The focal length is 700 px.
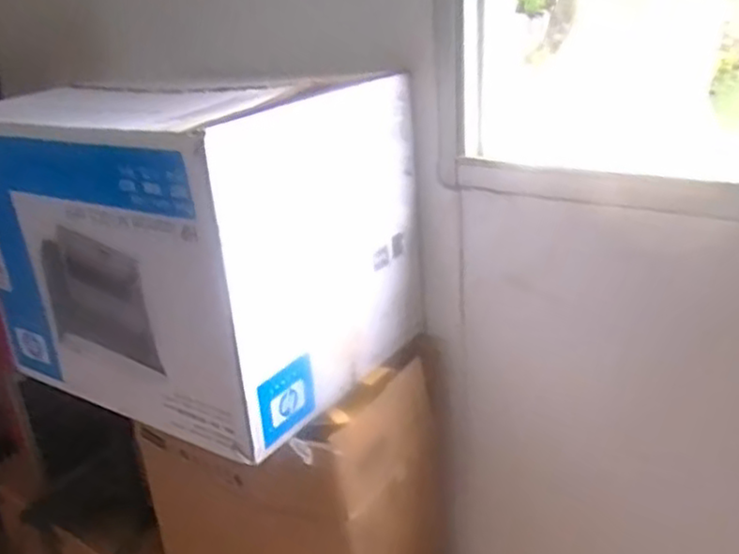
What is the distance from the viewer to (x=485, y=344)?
1032mm

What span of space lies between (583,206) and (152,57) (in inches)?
35.17

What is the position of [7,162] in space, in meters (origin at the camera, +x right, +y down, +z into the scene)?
(-0.464, -0.147, 0.886)

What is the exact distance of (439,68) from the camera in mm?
975

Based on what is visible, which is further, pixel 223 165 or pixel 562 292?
pixel 562 292

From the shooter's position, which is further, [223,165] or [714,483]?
[714,483]

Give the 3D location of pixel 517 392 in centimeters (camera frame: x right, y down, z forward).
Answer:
(21.3, 16.7, 102.0)

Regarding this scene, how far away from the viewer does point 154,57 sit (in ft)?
4.469

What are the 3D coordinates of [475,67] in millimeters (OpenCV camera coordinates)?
(148, -293, 1002)

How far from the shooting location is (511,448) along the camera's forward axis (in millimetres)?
1032

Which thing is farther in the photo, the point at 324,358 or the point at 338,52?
the point at 338,52

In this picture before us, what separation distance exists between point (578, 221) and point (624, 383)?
224 mm

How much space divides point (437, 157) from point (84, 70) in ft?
2.439

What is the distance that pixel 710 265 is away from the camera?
33.68 inches

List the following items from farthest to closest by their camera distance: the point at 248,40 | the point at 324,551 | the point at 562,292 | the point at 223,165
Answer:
the point at 248,40, the point at 324,551, the point at 562,292, the point at 223,165

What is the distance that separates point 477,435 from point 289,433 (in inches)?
13.78

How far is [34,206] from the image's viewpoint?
0.861 meters

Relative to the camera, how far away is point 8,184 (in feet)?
2.947

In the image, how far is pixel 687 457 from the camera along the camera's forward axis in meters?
0.909

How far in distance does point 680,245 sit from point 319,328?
17.55 inches

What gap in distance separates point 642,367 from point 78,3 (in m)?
1.136

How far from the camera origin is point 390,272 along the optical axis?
96.2cm

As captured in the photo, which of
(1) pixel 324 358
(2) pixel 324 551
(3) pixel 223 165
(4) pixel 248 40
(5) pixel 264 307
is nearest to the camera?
(3) pixel 223 165
